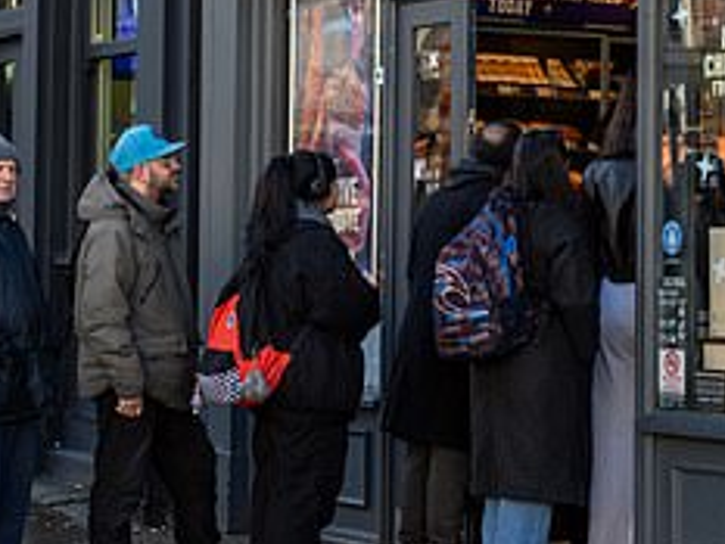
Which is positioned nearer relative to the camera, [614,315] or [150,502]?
[614,315]

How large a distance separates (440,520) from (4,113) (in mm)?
6237

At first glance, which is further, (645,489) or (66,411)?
(66,411)

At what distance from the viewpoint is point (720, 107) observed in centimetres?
936

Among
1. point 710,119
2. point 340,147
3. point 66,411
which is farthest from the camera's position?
point 66,411

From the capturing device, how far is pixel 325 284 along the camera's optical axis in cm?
931

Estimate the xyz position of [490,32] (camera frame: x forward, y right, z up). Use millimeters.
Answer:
(10939, 564, 1060)

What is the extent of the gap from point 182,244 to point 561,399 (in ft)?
11.0

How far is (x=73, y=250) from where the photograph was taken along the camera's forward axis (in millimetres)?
13880

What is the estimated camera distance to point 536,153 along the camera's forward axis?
950 centimetres

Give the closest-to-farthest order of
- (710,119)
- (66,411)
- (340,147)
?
(710,119) < (340,147) < (66,411)

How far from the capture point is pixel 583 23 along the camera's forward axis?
11188mm

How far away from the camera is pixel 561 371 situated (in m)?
9.53

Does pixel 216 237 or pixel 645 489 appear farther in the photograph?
pixel 216 237

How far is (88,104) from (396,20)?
3.48 m

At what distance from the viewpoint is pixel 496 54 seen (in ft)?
36.3

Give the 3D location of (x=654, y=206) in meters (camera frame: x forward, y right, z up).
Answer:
(9.60, 1.12, 0.25)

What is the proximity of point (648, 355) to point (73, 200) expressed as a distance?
5.41m

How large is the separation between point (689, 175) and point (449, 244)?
95cm

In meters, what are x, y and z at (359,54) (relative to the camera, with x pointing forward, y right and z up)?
(11.49, -0.01, 1.02)

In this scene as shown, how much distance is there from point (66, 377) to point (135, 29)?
7.19 feet

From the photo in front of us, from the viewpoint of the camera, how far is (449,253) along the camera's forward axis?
9.49m

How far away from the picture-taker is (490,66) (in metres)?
11.1
